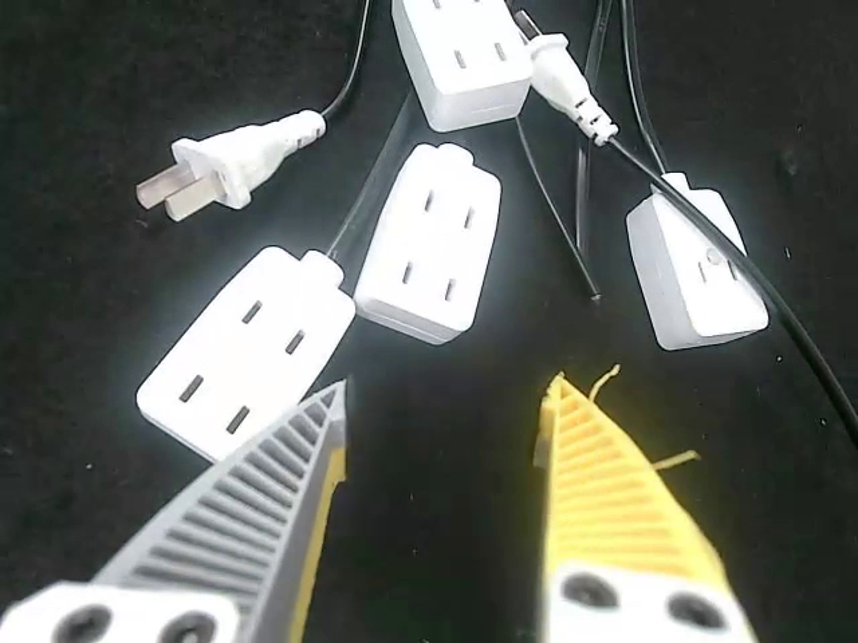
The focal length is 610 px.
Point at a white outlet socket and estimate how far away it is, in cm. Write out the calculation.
Position in the image: (266, 335)
Endpoints: (181, 440), (330, 261)
Apparent size = sqrt((330 - 181)**2 + (440 - 261)**2) = 233 px
Physical size ~ 5.5 cm
Depth = focal length * physical size / apparent size = 610 * 5.5 / 233 = 14.4 cm
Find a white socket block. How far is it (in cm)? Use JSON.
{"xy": [418, 288], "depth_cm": 15.2}
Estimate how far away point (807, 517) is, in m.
0.198
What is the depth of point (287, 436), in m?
0.110
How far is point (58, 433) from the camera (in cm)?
13.9
